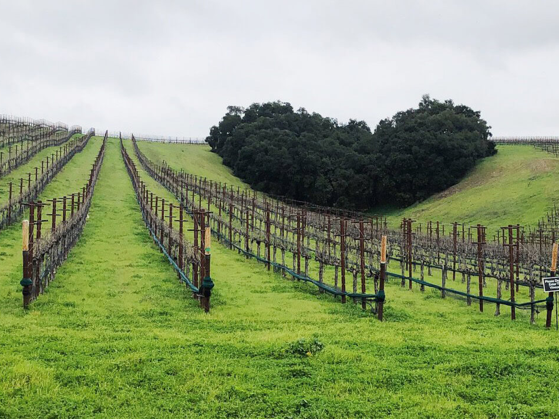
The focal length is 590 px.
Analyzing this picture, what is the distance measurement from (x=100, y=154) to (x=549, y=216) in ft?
167

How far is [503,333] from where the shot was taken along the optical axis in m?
15.4

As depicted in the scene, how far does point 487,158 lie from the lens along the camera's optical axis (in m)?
77.5

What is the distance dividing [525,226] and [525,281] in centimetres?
2933

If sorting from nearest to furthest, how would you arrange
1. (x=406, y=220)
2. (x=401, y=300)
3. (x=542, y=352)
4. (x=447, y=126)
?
(x=542, y=352) < (x=401, y=300) < (x=406, y=220) < (x=447, y=126)

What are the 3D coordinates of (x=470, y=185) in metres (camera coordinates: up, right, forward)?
(2.79, 21.82, 69.20)

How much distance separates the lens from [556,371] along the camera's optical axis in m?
11.5

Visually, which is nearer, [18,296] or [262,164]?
[18,296]

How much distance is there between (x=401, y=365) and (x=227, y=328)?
4838 mm

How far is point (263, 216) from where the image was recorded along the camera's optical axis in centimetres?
4701

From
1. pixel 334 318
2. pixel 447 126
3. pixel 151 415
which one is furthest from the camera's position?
pixel 447 126

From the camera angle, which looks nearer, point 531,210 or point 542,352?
point 542,352

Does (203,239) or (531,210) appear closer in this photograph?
(203,239)

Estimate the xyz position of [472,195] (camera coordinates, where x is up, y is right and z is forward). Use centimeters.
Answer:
(146, 2033, 6388)

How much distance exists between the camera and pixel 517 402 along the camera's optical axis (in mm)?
10009

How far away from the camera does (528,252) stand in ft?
89.4

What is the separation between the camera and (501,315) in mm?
19381

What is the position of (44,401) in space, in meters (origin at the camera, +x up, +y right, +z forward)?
(-3.09, -3.78, 9.30)

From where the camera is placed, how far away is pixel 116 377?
1042 cm

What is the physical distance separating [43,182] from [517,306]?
4007cm

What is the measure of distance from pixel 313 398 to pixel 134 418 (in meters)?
2.95

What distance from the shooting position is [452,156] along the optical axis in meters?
70.4

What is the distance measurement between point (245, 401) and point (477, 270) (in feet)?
57.9
